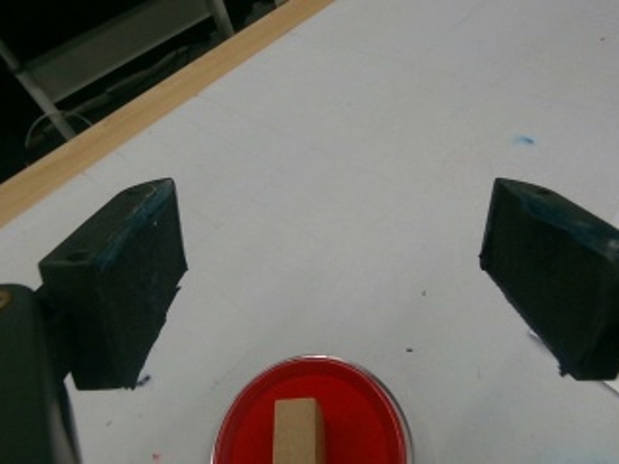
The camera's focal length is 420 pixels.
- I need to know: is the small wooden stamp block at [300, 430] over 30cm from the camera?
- no
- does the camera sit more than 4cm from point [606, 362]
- yes
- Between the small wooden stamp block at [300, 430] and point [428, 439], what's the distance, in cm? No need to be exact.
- 6cm
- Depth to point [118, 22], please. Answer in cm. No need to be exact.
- 153cm
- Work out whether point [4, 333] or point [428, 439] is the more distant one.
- point [428, 439]
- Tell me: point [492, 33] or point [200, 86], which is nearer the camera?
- point [492, 33]
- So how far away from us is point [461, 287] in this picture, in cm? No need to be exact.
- 21cm
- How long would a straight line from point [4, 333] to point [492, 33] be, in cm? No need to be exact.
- 39cm
